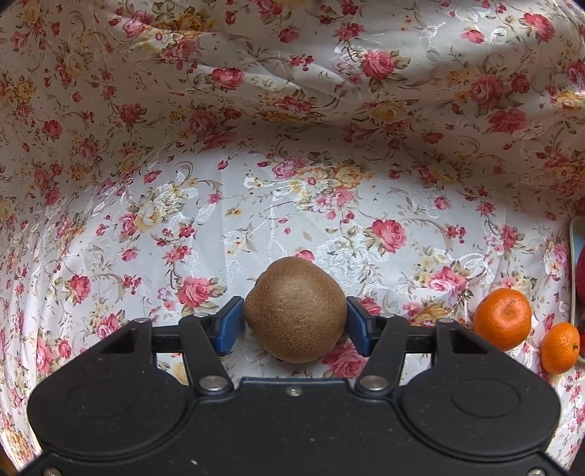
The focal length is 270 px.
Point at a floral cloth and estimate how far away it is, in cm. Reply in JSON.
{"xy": [405, 146], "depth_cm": 21.2}
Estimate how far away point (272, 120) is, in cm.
21.9
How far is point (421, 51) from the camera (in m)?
0.128
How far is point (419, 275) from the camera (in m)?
0.167
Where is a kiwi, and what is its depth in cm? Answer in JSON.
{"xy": [295, 308], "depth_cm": 12.4}
